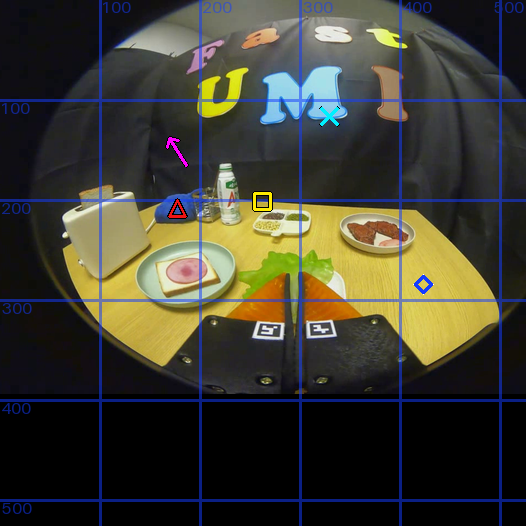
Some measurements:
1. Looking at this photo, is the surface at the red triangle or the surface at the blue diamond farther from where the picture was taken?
The surface at the red triangle
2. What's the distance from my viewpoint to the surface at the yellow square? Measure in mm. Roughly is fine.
809 mm
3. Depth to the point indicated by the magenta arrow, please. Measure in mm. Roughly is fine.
981 mm
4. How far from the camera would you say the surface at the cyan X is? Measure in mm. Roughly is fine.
594 mm
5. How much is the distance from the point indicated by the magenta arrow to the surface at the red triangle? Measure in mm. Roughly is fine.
668 mm
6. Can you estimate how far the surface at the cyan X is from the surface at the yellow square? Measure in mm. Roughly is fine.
503 mm
